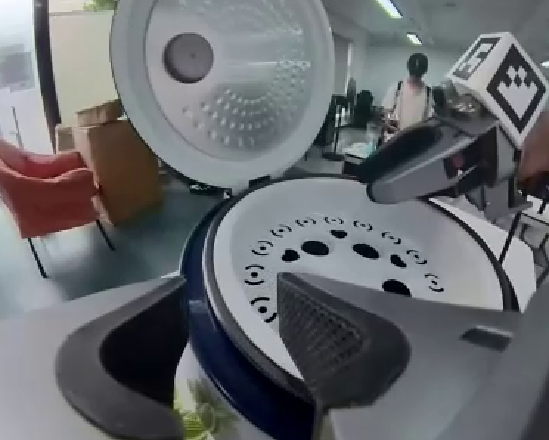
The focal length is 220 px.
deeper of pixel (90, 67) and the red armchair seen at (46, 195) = pixel (90, 67)
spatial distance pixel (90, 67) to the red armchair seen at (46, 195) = 199.8 cm
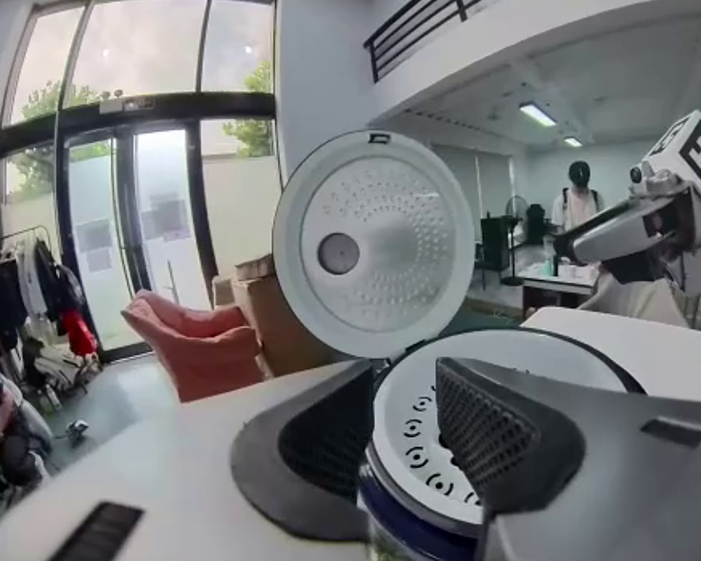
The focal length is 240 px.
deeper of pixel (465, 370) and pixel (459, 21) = pixel (459, 21)
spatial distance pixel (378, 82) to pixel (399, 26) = 84.5 cm
